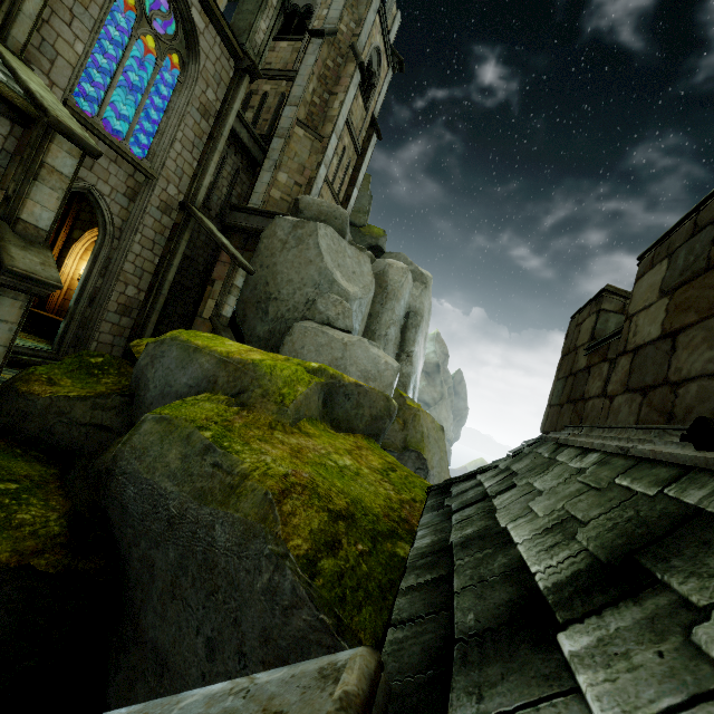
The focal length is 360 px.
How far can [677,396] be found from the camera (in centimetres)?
235

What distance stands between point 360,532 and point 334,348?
890cm

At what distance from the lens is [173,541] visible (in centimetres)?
406

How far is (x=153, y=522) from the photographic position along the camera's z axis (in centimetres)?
432

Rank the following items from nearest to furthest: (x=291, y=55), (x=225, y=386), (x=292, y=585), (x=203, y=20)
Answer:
(x=292, y=585) → (x=225, y=386) → (x=203, y=20) → (x=291, y=55)

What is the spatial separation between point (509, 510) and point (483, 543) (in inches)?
19.4

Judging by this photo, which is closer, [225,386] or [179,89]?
[225,386]

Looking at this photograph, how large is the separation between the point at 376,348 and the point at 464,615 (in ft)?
37.6

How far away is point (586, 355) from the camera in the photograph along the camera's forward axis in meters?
4.49

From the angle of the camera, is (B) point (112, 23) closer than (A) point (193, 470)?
No

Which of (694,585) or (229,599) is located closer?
(694,585)

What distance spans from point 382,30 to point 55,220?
70.0 ft

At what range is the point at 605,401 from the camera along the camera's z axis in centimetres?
345

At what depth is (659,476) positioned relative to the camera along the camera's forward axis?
68.1 inches

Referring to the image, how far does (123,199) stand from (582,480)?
14.4 m

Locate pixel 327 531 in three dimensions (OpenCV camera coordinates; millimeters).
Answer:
(-286, 1691, 3457)

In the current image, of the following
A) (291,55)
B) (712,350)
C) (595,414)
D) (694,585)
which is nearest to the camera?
(694,585)

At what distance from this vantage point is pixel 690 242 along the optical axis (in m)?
2.77

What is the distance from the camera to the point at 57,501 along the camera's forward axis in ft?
17.6

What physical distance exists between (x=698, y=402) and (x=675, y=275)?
4.15 feet

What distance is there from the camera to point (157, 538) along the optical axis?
167 inches

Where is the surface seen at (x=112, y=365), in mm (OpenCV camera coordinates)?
(-6157, 210, 8977)

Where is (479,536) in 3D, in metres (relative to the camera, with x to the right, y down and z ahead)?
(0.86, 1.26, 2.52)
